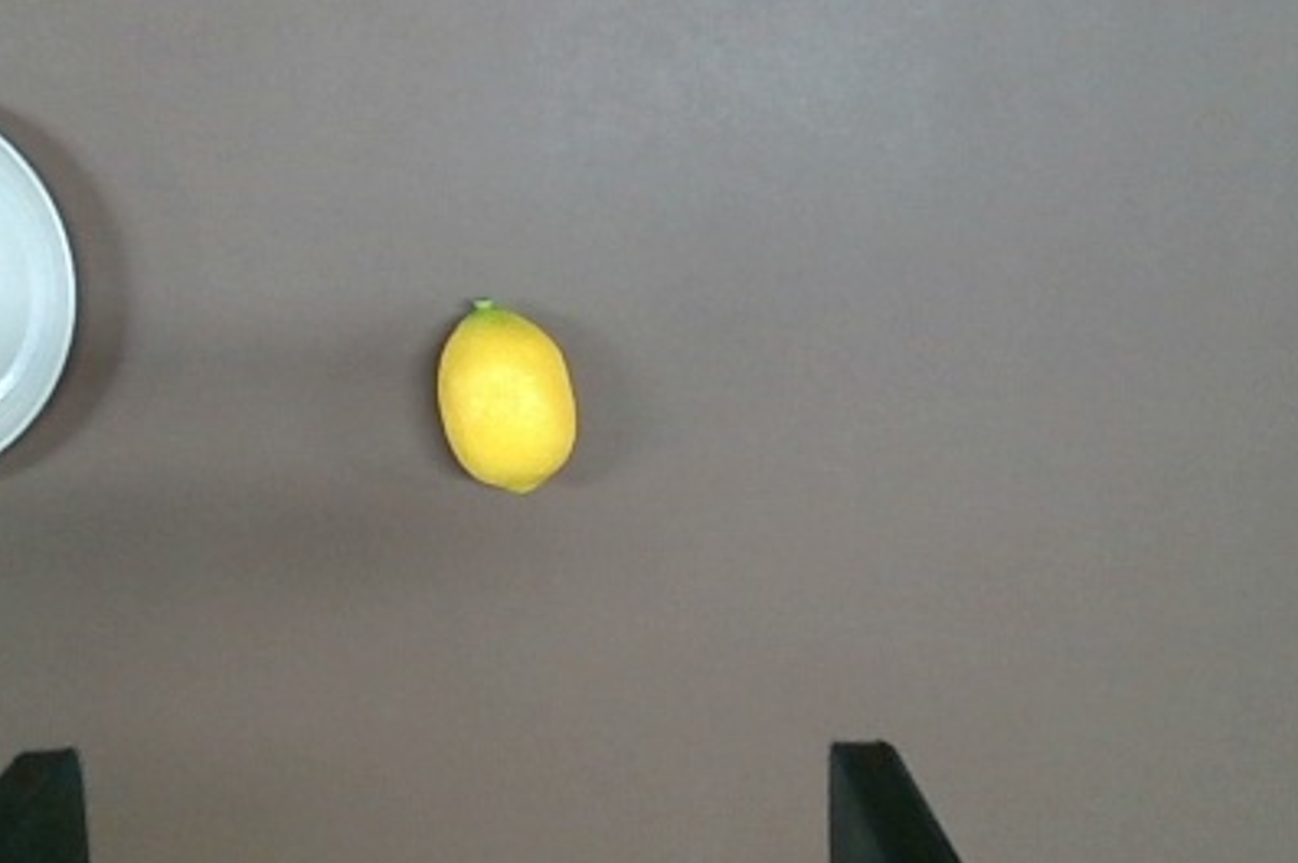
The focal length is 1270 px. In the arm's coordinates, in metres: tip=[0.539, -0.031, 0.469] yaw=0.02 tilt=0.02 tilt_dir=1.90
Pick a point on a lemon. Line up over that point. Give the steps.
Lemon: pixel (505, 397)
Where the gripper would land: (517, 342)
Error right in the picture ≈ -0.005 m
Error up in the picture ≈ -0.024 m
Picture right, in the arm's axes = (cos(yaw), sin(yaw)) = (cos(0.02), sin(0.02)) = (1.000, 0.020)
Picture up, in the arm's axes = (-sin(yaw), cos(yaw)) = (-0.020, 1.000)
Move = error right · picture right + error up · picture up = -0.005 · (1.000, 0.020) + (-0.024) · (-0.020, 1.000) = (-0.005, -0.024) m
New position = tip + move = (0.539, -0.031) + (-0.005, -0.024) = (0.534, -0.055) m
Distance to move = √((-0.005)² + (-0.024)²) = 0.025 m
Already lined up (within 0.02 m)? 0.025 ≥ 0.02, so no
